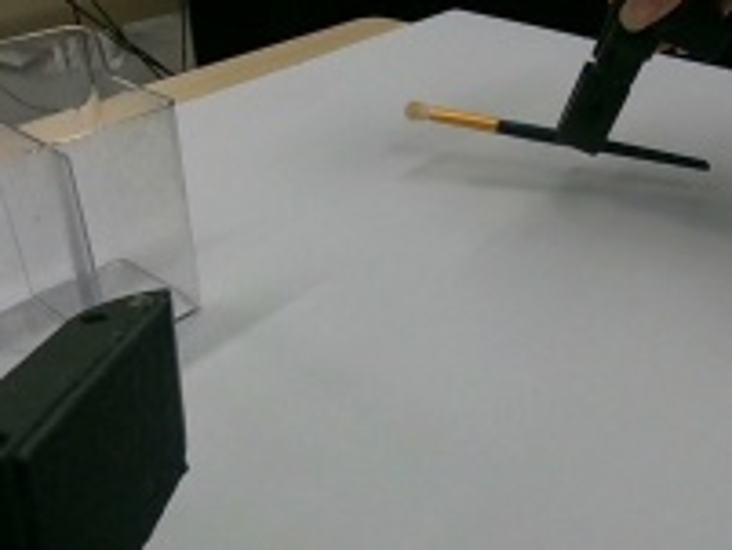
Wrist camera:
* **range to the spot at pixel (504,471):** 247 millimeters
* **the spot at pixel (347,38) or the spot at pixel (730,85) farther away:** The spot at pixel (347,38)
* **straight-line distance the spot at pixel (427,442) to the spot at pixel (504,471):** 27 millimeters
* **distance from camera to the spot at pixel (427,442):** 258 millimeters
* **the spot at pixel (467,453) depth:** 254 millimeters
* **distance from camera to the spot at pixel (267,333):** 309 millimeters
